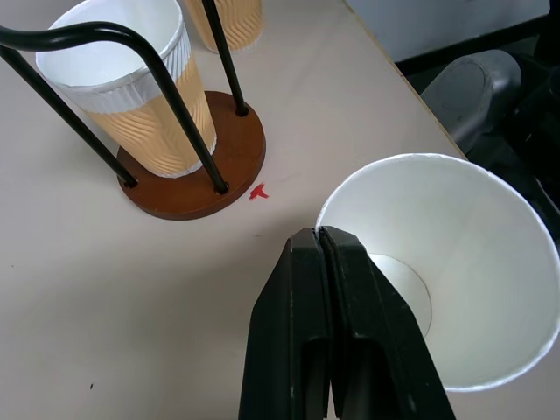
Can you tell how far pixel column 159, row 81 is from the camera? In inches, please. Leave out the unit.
5.5

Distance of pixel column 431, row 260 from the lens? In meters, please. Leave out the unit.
0.165

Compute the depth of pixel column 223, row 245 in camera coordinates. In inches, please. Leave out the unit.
8.5

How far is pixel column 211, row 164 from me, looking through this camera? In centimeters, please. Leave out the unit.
19.1

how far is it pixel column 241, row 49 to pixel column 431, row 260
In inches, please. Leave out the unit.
9.1

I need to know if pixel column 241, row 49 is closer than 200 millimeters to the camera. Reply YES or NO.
NO

